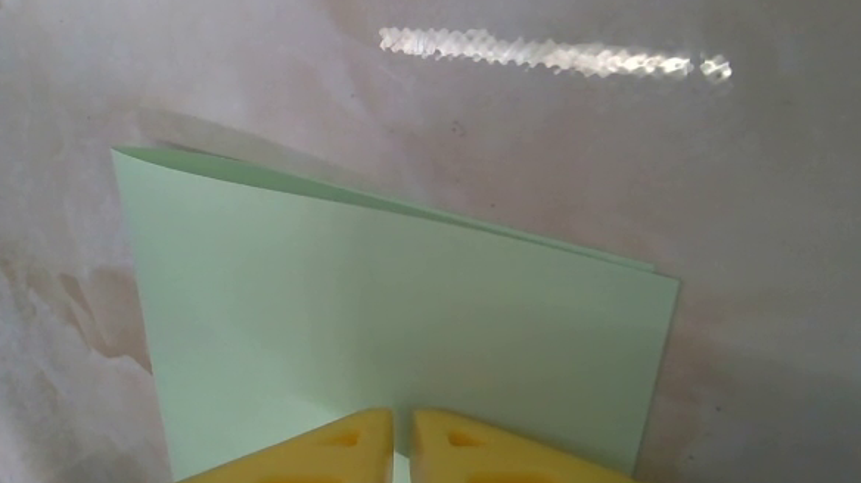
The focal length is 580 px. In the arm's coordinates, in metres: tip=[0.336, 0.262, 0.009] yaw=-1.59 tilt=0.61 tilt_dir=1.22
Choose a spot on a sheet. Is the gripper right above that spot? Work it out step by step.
Sheet: at (376, 315)
Spot straight below the gripper: (408, 435)
Error right in the image ≈ -0.005 m
Error up in the image ≈ 0.021 m
Image right, in the arm's axes = (cos(yaw), sin(yaw)) = (cos(-1.59), sin(-1.59)) = (-0.019, -1.000)
Image up, in the arm's axes = (-sin(yaw), cos(yaw)) = (1.000, -0.019)
Move = error right × image right + error up × image up = -0.005 × (-0.019, -1.000) + 0.021 × (1.000, -0.019) = (0.021, 0.005) m
Target = tip + move = (0.336, 0.262) + (0.021, 0.005) = (0.357, 0.267) m
Length of the move = √(0.021² + 0.005²) = 0.022 m
Lined up (within 0.02 m)? 0.022 ≥ 0.02, so no
